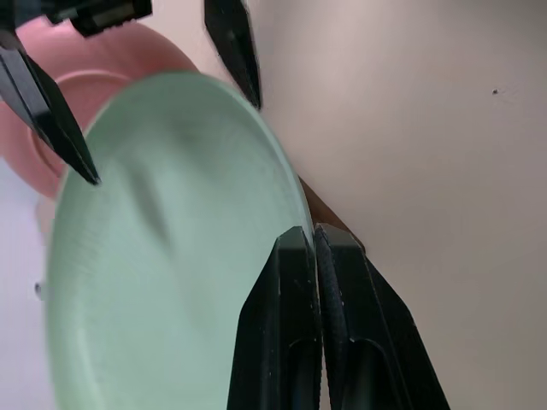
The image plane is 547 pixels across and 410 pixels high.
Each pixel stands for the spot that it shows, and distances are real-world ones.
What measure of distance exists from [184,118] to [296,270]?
10.1cm

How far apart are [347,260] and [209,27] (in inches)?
4.57

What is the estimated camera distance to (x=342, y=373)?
0.207 feet

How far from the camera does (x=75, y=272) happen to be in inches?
7.72

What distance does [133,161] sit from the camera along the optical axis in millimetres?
174

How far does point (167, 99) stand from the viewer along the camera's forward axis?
149mm

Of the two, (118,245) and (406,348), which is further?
(118,245)

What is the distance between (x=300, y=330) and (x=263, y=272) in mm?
16

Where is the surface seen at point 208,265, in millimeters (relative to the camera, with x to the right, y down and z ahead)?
(-27, 25, 141)

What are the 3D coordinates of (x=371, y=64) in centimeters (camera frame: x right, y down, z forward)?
(7.3, -10.5, 25.1)

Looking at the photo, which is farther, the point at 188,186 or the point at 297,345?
the point at 188,186

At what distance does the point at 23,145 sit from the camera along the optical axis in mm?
257

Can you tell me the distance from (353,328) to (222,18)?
0.12m

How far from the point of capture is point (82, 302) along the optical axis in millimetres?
193

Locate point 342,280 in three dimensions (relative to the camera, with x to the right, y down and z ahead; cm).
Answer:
(1.4, 1.6, 7.0)

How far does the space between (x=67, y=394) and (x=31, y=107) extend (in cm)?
15.1

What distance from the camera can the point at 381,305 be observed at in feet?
0.22

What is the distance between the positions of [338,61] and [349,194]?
4.24 inches

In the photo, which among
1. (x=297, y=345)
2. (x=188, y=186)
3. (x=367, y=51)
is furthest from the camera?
(x=367, y=51)

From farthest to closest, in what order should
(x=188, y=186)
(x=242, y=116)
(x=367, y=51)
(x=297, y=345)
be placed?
(x=367, y=51) > (x=188, y=186) > (x=242, y=116) > (x=297, y=345)

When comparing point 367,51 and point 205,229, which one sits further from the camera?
point 367,51

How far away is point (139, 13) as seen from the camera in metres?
0.15

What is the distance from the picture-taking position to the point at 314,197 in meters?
0.27
